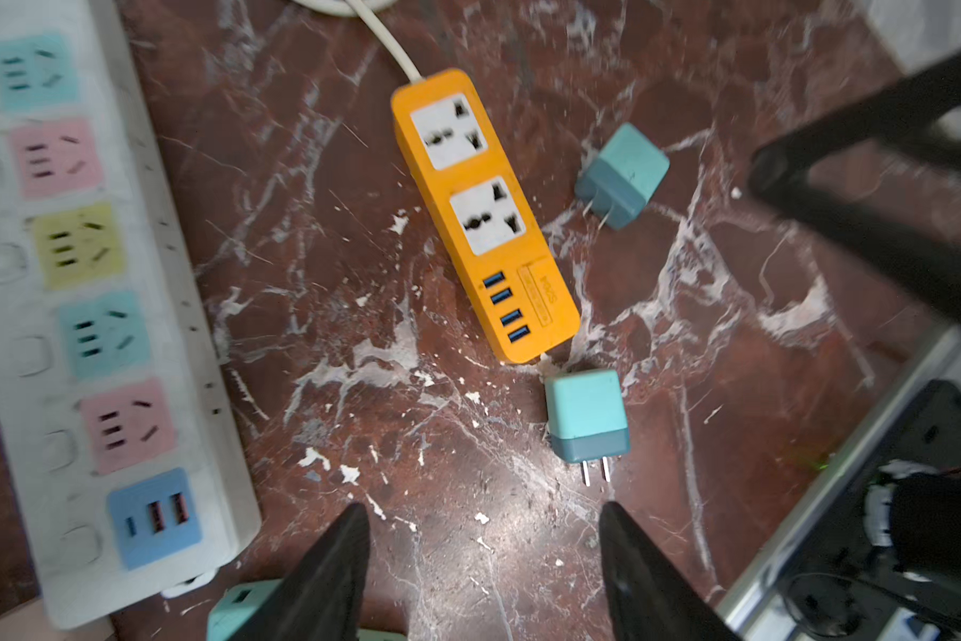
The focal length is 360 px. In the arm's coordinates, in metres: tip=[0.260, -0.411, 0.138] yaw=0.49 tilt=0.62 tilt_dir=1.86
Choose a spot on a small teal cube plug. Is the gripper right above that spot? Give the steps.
Small teal cube plug: at (620, 181)
Spot straight below the gripper: (451, 438)
Gap right in the image ~ 0.099 m
Gap up in the image ~ 0.145 m
Image right, in the arm's axes = (cos(yaw), sin(yaw)) = (cos(0.49), sin(0.49)) = (0.882, 0.471)
Image up, in the arm's axes = (-sin(yaw), cos(yaw)) = (-0.471, 0.882)
Move = gap right * image right + gap up * image up = 0.099 * (0.882, 0.471) + 0.145 * (-0.471, 0.882) = (0.019, 0.175) m
New position = tip + move = (0.260, -0.411) + (0.019, 0.175) = (0.279, -0.236) m
Length of the move = sqrt(0.019**2 + 0.175**2) = 0.176 m
Lined up (within 0.02 m)? 0.176 >= 0.02, so no
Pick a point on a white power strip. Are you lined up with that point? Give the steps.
White power strip: at (140, 510)
Spot straight below the gripper: (451, 438)
Gap right in the image ~ -0.146 m
Gap up in the image ~ -0.022 m
Image right, in the arm's axes = (cos(yaw), sin(yaw)) = (cos(0.49), sin(0.49)) = (0.882, 0.471)
Image up, in the arm's axes = (-sin(yaw), cos(yaw)) = (-0.471, 0.882)
Move = gap right * image right + gap up * image up = -0.146 * (0.882, 0.471) + (-0.022) * (-0.471, 0.882) = (-0.118, -0.088) m
New position = tip + move = (0.260, -0.411) + (-0.118, -0.088) = (0.142, -0.499) m
Length of the move = sqrt((-0.118)**2 + (-0.088)**2) = 0.147 m
Lined up (within 0.02 m)? 0.147 >= 0.02, so no
